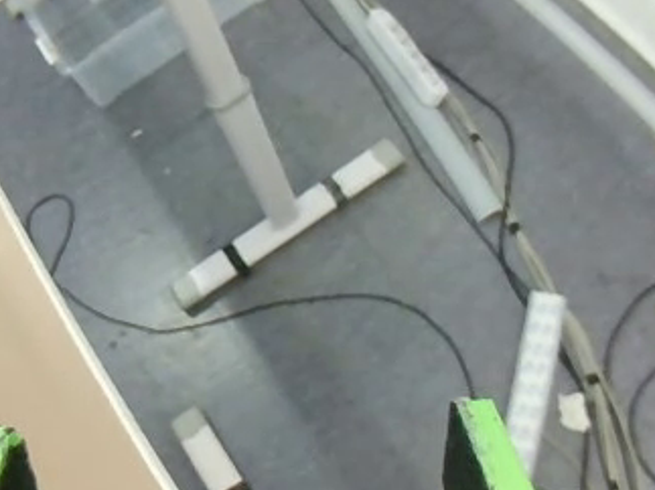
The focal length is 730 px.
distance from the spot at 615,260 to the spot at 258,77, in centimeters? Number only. 82.8
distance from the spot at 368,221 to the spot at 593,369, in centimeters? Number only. 49.6
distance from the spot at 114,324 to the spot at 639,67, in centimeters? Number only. 116.3
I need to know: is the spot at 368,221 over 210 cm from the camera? No.
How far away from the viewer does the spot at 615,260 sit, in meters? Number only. 1.281
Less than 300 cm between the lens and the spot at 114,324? Yes.
